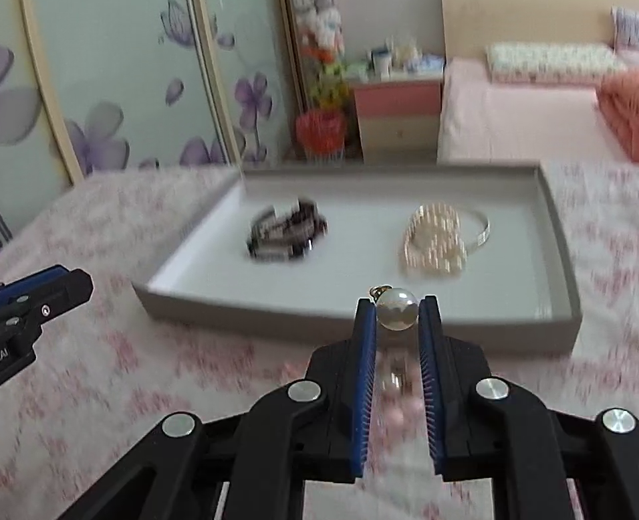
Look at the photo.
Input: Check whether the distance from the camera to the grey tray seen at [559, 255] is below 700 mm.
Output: yes
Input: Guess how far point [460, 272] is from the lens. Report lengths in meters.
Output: Approximately 0.303 m.
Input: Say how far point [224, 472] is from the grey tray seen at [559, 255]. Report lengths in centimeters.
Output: 27.5 cm
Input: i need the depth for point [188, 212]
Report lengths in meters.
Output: Depth: 0.474 m.
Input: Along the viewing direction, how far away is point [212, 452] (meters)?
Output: Approximately 0.072 m.
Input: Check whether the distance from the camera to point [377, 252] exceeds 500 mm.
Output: no
